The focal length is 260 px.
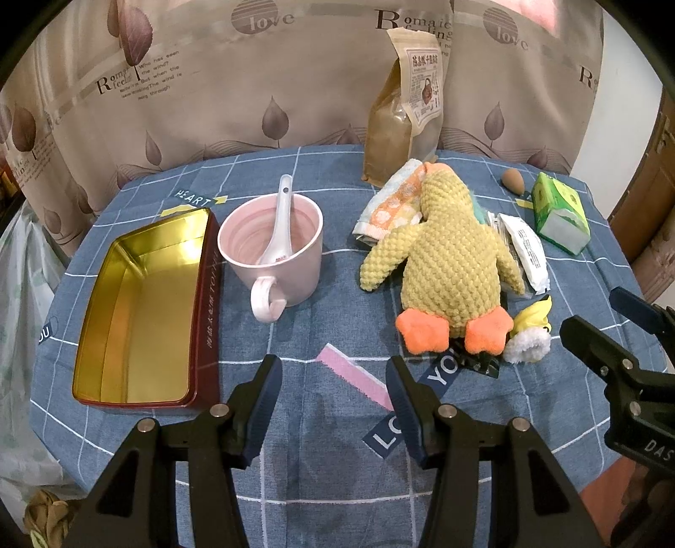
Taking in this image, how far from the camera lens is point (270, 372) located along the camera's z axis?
99 millimetres

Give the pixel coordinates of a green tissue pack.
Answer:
(559, 210)

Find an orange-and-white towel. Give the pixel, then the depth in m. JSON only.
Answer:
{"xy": [396, 202], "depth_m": 0.266}

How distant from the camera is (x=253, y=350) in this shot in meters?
0.23

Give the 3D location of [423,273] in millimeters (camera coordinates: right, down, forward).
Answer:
(74, -14, 201)

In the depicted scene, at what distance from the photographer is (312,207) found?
22.6cm

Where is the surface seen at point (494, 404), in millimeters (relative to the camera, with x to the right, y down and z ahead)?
(146, 103, 184)

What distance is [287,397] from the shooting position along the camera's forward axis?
0.662ft

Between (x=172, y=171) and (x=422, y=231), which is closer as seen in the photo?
(x=422, y=231)

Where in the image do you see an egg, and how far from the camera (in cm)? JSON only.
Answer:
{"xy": [512, 179], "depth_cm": 34.7}

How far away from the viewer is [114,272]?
10.36 inches

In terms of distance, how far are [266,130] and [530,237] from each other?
0.47 meters

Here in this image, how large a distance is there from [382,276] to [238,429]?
193 millimetres

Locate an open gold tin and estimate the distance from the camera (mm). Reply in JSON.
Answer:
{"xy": [143, 312], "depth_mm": 260}

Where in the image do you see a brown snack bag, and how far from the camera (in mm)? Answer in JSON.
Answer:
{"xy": [404, 110], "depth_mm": 243}

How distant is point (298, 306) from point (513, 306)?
23.8 centimetres

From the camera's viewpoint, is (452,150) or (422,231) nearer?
(422,231)

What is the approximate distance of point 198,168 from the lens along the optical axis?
0.43 metres

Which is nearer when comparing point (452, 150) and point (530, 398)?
point (530, 398)

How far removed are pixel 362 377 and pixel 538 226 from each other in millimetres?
349

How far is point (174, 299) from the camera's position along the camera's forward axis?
0.878 feet

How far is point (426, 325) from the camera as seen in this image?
0.628 ft

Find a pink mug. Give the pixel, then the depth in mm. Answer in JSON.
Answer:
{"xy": [299, 274], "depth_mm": 215}
